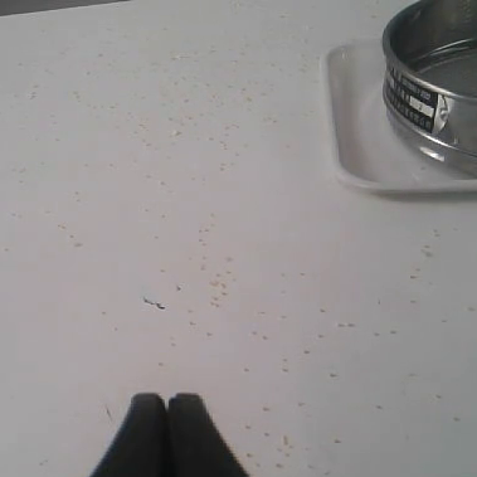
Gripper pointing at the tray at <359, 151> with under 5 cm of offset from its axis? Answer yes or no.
no
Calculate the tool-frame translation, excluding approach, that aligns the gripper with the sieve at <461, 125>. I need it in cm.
right 16.8 cm / up 2.8 cm
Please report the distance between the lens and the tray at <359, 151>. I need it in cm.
41.1 cm
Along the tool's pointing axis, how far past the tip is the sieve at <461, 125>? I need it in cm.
25.4 cm
